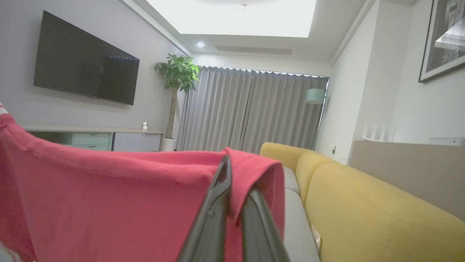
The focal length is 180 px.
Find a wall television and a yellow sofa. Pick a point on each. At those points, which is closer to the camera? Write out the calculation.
Wall television: at (83, 66), depth ≈ 203.3 cm
Yellow sofa: at (363, 203), depth ≈ 61.6 cm
Comparison: 61.6 < 203.3
Closer to the camera: yellow sofa
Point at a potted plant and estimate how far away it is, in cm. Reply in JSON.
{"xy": [176, 72], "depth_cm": 323.8}
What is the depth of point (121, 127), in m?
2.787
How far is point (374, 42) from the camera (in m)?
1.550
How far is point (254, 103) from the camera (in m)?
3.835
